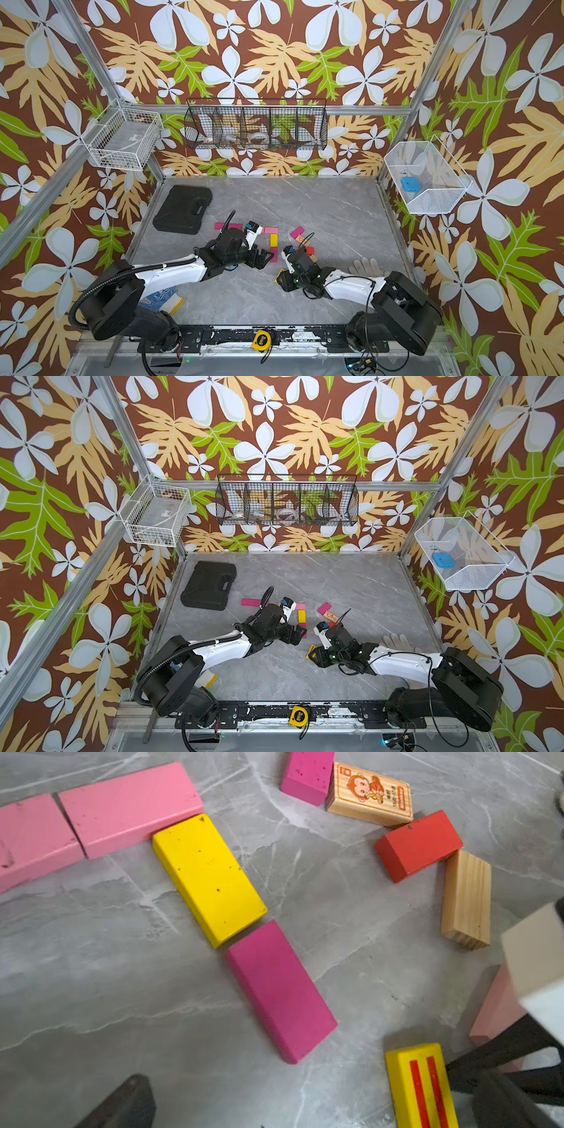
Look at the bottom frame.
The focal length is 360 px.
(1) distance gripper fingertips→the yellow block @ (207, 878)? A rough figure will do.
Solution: 11 cm
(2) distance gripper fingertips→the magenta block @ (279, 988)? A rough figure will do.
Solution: 8 cm
